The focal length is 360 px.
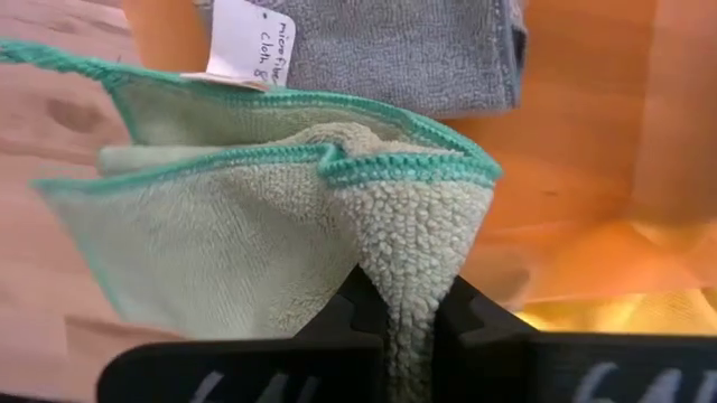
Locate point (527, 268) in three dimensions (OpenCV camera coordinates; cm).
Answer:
(10.2, 4.0, 22.4)

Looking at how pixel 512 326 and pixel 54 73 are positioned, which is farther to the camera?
pixel 54 73

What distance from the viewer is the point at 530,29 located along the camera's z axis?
7.63 inches

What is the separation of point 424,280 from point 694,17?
225 millimetres

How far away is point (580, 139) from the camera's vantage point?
8.43 inches

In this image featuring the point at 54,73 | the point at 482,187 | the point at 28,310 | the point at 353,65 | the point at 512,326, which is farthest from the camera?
the point at 28,310

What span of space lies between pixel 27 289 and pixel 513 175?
357mm

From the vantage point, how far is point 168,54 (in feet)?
0.671

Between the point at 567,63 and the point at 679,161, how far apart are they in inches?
3.74

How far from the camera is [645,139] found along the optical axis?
0.213m

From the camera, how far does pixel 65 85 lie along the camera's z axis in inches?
8.41

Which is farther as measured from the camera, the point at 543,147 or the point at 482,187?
the point at 543,147

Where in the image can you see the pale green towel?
[281,236]

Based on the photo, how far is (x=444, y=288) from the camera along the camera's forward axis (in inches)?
3.01

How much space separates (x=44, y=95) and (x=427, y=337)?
0.267m

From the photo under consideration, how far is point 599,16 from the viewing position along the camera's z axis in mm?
191

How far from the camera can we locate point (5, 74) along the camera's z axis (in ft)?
0.697

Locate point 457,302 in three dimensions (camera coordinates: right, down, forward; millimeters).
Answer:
(19, 19, 71)
